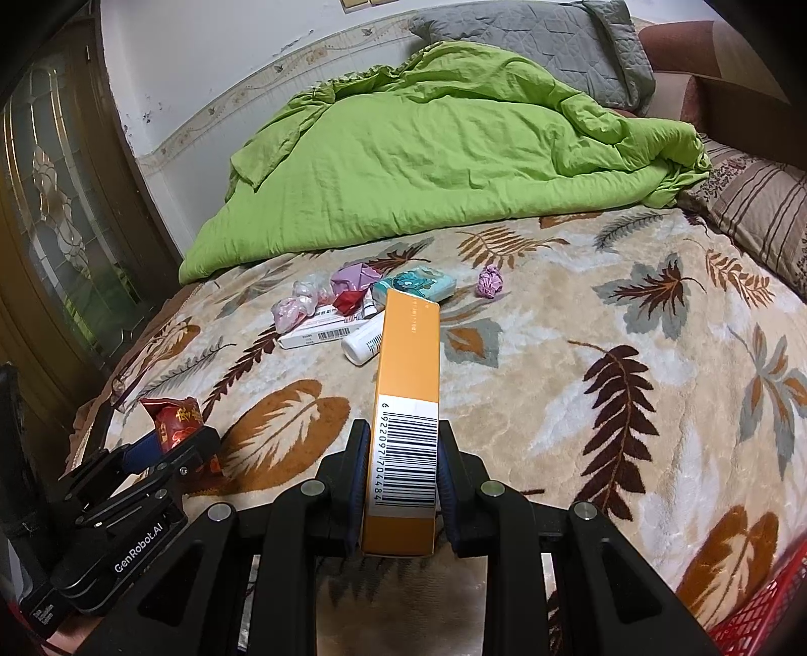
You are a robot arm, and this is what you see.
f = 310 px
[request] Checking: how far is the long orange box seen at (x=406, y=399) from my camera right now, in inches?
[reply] The depth is 4.4 inches.
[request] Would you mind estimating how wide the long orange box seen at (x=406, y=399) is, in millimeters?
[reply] I'd estimate 24 millimeters.
